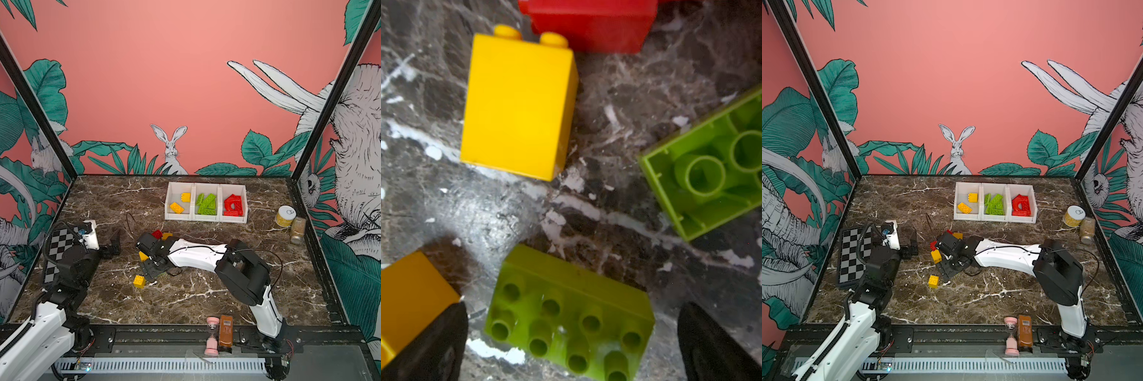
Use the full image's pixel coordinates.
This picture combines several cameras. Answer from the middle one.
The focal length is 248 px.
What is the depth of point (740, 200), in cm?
8.8
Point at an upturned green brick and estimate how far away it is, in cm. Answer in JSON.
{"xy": [755, 145], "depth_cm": 8.6}
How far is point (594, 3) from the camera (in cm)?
7.3
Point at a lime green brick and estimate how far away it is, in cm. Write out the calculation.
Position in the image: (569, 321)
Opposite edges: (495, 288), (646, 347)
Span in the image = √((646 - 495)² + (347 - 288)²) = 162 px
Physical span ≈ 6.1 cm
Depth = focal length · physical span / span in the image = 248 · 6.1 / 162 = 9.3 cm
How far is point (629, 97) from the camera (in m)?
0.105
